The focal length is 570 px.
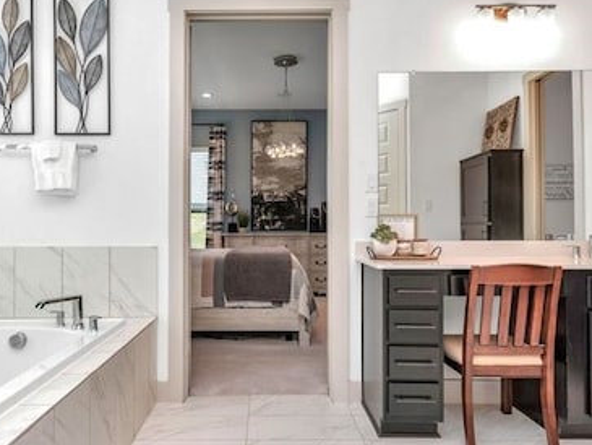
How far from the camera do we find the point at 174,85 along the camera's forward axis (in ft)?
10.1

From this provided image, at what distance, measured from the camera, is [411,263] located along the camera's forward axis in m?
2.65

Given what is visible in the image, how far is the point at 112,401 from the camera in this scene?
2201 mm

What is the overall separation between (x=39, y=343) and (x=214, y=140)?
521cm

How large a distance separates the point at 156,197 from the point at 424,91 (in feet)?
5.24

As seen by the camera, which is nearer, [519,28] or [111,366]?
[111,366]

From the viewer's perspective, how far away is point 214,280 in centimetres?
462

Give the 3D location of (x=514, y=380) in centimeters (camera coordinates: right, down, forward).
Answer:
(114, 83, 306)

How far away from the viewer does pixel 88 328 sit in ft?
8.82

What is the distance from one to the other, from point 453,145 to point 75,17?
87.4 inches

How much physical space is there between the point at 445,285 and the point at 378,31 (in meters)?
1.46

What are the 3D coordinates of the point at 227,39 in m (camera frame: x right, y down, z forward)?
(-0.61, -1.62, 4.99)

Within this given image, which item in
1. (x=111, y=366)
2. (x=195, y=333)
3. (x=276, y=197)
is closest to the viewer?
(x=111, y=366)

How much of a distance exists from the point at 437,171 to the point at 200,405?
1.84m

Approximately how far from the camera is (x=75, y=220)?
308cm

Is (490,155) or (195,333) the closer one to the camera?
(490,155)

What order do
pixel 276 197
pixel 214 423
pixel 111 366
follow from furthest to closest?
pixel 276 197 > pixel 214 423 > pixel 111 366

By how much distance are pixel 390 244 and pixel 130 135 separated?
5.00ft

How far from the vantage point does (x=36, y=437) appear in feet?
4.76

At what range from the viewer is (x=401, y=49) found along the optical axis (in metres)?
3.17

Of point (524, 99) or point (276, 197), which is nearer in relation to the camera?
point (524, 99)

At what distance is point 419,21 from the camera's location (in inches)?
125

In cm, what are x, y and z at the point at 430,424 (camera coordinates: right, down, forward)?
(62, 93, 267)
